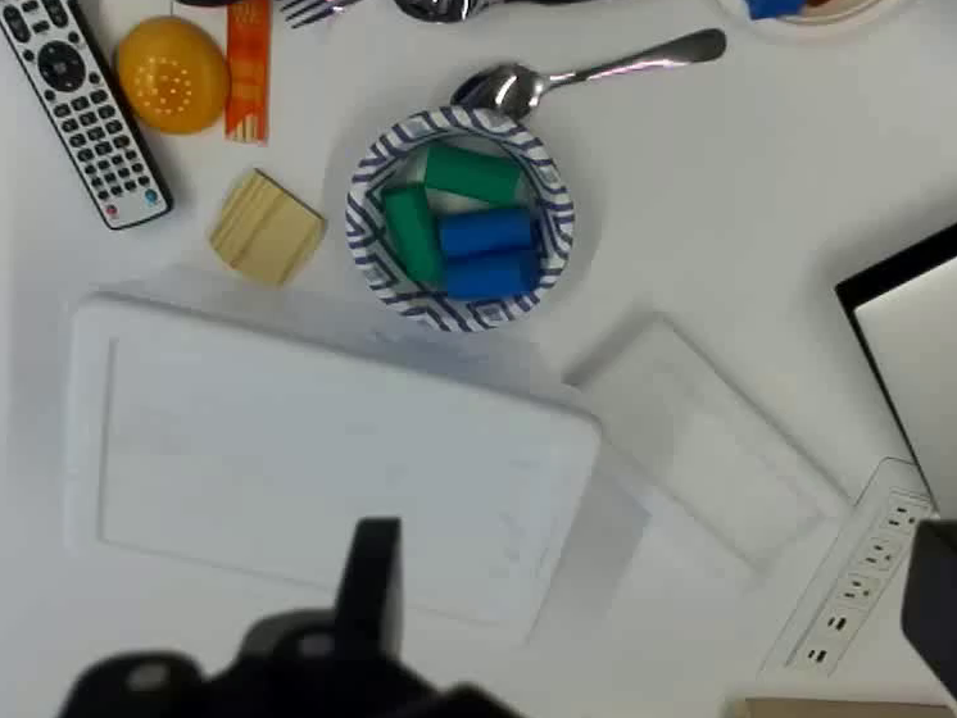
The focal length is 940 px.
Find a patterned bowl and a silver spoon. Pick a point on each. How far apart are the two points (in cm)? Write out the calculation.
Patterned bowl: at (448, 122), depth ≈ 59.3 cm
Silver spoon: at (504, 90), depth ≈ 60.2 cm
Gap across the image ≈ 4.3 cm
Depth gap = 60.2 - 59.3 = 0.9 cm
Total distance = √(gap across the image² + depth gap²) = √(4.3² + 0.9²) = 4.4 cm
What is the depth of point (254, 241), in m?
0.650
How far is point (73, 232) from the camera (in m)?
0.674
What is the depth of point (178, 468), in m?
0.630
